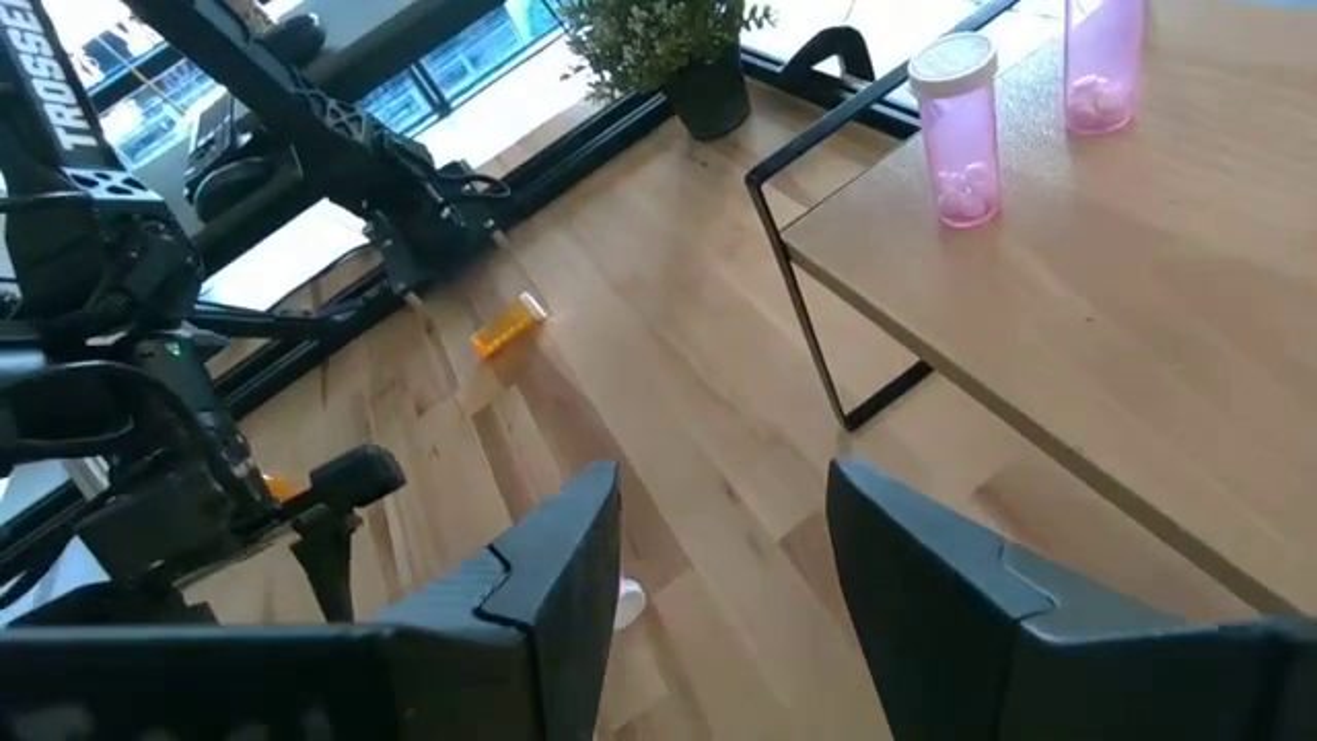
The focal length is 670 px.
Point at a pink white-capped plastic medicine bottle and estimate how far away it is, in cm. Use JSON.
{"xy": [953, 68], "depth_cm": 20.7}
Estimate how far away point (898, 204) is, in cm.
27.0
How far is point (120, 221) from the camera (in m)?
0.33
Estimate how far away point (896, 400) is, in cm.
39.1
